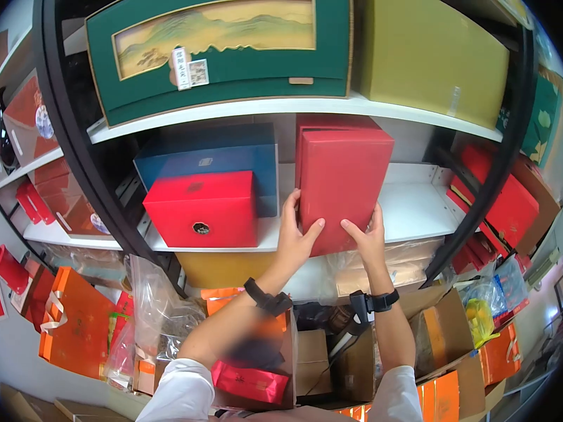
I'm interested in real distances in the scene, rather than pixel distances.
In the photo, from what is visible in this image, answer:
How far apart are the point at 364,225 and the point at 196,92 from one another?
0.41m

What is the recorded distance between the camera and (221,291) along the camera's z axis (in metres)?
0.45

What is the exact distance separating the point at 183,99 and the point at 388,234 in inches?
24.50

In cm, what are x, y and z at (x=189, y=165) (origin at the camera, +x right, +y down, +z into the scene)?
(-22.8, -11.3, 49.5)

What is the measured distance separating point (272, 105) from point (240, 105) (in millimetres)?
49

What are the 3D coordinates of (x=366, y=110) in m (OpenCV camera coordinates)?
(0.133, -0.153, 0.290)

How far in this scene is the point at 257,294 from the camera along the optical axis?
344 millimetres

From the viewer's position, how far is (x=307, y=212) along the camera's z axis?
38.7 cm

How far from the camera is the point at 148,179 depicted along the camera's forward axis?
0.47m

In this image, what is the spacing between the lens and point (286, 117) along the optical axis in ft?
1.64

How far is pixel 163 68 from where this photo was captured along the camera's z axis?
0.23m

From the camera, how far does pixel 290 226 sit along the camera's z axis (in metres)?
0.37

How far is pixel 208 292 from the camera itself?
0.44 meters

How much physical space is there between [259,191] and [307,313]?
4.223 feet

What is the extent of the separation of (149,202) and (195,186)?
0.11 metres

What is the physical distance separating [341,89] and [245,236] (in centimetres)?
36.0

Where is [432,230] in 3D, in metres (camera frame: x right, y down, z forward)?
(0.473, 0.061, 0.553)

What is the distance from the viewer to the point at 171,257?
693 mm
